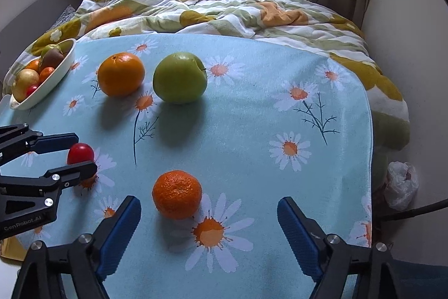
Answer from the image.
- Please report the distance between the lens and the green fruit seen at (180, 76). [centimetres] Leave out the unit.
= 16.1
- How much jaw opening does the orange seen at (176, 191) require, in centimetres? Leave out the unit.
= 3.5
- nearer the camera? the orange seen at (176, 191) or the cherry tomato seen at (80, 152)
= orange
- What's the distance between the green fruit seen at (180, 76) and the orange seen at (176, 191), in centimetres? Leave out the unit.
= 9.9
